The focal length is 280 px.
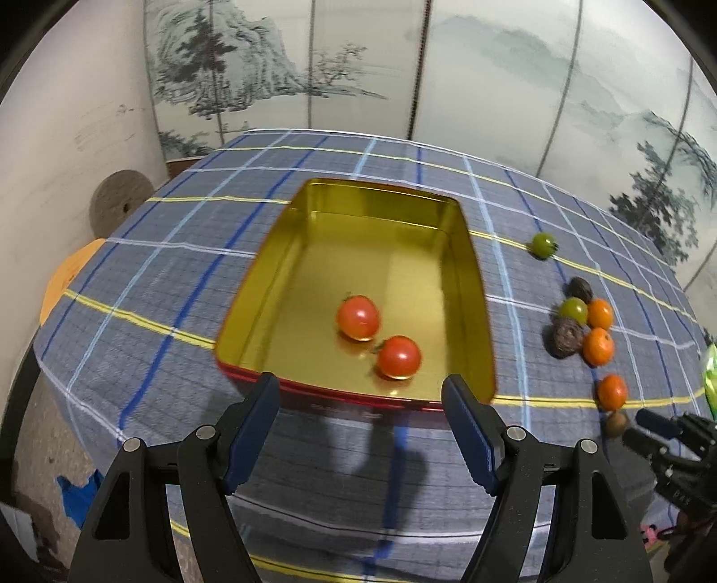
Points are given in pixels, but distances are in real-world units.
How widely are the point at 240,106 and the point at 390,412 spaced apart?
1419mm

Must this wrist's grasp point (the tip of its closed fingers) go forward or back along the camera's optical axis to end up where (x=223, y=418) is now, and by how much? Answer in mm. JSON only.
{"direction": "back", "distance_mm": 54}

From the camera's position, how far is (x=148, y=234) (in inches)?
11.64

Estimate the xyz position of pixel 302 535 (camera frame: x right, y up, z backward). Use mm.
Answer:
(-35, -142, -122)

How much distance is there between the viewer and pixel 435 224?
321 millimetres

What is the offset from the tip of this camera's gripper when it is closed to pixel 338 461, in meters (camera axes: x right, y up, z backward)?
(-0.013, -0.068, -0.027)

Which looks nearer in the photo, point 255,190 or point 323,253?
point 323,253

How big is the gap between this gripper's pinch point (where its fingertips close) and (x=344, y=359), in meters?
0.078

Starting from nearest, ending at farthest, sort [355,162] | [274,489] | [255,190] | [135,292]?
1. [274,489]
2. [135,292]
3. [255,190]
4. [355,162]

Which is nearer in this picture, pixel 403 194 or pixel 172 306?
pixel 172 306

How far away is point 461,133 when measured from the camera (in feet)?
2.513

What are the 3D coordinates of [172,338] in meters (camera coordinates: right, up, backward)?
(-0.166, -0.031, -0.204)

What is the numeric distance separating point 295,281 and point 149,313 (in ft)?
0.516

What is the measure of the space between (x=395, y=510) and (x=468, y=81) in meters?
1.020

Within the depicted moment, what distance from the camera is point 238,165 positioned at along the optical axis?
0.429 m

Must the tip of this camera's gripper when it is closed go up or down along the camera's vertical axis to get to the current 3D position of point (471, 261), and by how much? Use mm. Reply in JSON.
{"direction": "up", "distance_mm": 73}

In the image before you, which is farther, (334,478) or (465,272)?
(465,272)

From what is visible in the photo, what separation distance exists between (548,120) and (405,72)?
513 mm

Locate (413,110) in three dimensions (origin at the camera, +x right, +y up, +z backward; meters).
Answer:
(0.184, 0.651, -0.750)

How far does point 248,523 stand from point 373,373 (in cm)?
14.3

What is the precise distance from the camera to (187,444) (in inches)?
2.45

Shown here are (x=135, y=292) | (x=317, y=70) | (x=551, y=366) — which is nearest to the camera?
(x=551, y=366)

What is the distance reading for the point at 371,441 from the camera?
0.555ft

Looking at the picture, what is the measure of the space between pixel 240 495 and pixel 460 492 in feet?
0.474

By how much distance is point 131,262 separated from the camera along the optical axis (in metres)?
0.260

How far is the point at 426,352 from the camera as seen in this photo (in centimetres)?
21.5

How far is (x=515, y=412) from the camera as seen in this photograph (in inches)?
7.23
